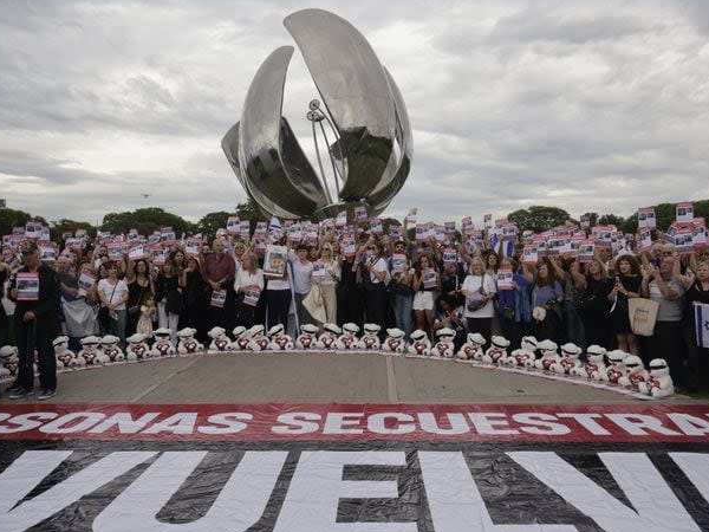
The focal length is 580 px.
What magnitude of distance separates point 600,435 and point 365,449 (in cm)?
213

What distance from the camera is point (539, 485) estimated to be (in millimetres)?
4088

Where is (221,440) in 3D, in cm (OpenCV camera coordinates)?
(-117, 153, 510)

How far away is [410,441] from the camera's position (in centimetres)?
504

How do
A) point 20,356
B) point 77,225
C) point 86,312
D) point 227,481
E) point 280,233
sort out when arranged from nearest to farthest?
1. point 227,481
2. point 20,356
3. point 86,312
4. point 280,233
5. point 77,225

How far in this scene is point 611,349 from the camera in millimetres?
8559

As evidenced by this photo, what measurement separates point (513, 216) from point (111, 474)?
233 feet

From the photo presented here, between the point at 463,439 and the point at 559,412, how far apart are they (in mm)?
1439

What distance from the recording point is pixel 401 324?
33.8 ft

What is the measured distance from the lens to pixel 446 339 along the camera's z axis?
883cm

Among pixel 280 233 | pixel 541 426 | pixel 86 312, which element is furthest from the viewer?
pixel 280 233

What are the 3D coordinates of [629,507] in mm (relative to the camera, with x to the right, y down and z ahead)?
(1758, 1547, 3737)

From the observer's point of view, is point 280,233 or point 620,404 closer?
point 620,404

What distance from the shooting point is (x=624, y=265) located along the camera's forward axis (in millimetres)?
7961

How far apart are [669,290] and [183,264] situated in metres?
7.52

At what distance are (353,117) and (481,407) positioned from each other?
13203 mm

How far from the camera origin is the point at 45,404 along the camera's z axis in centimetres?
642

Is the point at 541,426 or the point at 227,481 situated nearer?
the point at 227,481

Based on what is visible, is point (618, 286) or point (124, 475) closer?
point (124, 475)

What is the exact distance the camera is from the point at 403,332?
31.4 feet

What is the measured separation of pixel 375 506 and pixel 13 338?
8565 millimetres

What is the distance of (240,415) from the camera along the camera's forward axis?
5852 millimetres

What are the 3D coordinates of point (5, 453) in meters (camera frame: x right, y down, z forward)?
(-2.88, 1.54, 4.76)
